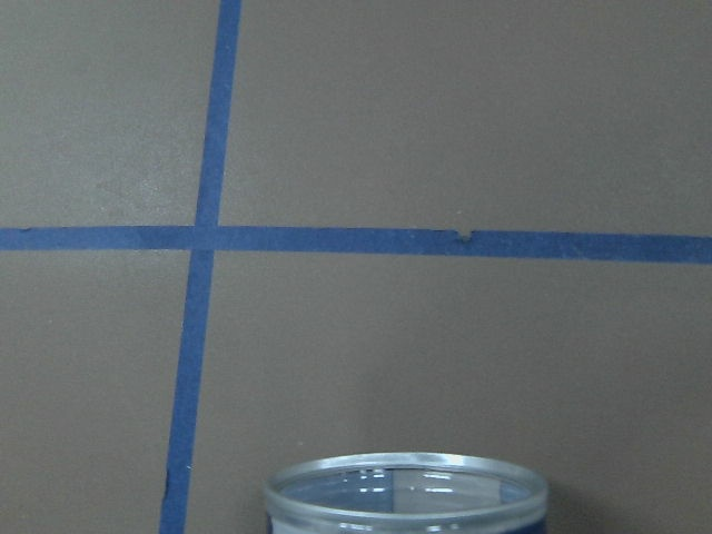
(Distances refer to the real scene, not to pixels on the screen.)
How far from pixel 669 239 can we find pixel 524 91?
2.93 inches

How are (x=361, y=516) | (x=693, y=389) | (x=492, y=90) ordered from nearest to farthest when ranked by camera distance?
1. (x=361, y=516)
2. (x=693, y=389)
3. (x=492, y=90)

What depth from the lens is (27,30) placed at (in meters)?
0.241

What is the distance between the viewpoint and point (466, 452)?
0.177 meters

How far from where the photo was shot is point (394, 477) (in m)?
0.178

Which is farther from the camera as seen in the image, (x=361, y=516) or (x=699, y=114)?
(x=699, y=114)

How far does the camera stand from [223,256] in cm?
20.4

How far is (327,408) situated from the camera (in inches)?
7.36

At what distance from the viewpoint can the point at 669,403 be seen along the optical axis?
0.555 feet

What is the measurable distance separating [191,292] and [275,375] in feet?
0.156

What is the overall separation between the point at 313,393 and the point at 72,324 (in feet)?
0.341

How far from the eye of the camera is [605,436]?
17.0 cm

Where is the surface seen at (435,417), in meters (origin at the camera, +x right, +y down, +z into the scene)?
(0.028, 0.052, 0.180)

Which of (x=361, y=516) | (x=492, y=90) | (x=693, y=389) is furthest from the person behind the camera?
(x=492, y=90)

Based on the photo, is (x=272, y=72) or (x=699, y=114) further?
(x=272, y=72)

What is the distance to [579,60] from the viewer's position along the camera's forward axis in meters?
0.195

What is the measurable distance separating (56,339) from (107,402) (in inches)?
1.38

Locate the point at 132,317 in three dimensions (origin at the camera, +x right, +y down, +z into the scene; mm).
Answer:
(-89, 19, 206)

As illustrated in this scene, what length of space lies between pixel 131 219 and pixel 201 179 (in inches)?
1.33

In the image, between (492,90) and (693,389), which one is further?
(492,90)

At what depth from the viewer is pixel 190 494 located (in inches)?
7.46

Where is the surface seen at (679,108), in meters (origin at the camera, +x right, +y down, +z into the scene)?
(0.116, -0.058, 0.185)

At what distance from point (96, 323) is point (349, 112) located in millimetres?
132
